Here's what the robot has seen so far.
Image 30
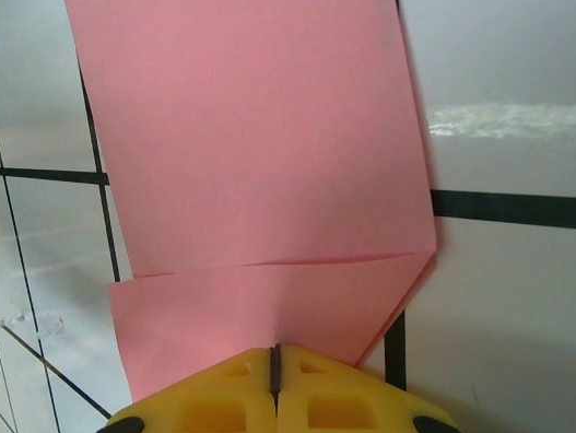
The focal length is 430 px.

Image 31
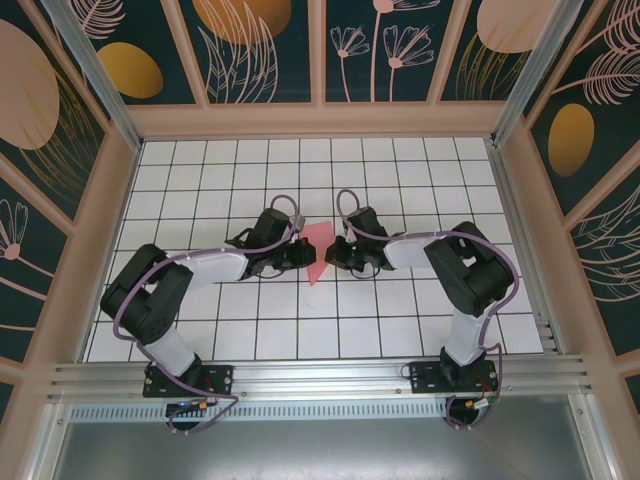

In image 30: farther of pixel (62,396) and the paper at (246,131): pixel (62,396)
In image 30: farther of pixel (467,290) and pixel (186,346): pixel (186,346)
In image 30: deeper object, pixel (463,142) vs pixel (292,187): pixel (292,187)
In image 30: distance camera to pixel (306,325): 8.8 cm
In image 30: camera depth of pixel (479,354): 6.7 cm
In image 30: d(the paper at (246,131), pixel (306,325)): 4.1 cm
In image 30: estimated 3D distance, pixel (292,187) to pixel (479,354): 4.2 cm
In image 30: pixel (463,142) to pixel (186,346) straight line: 9.1 cm
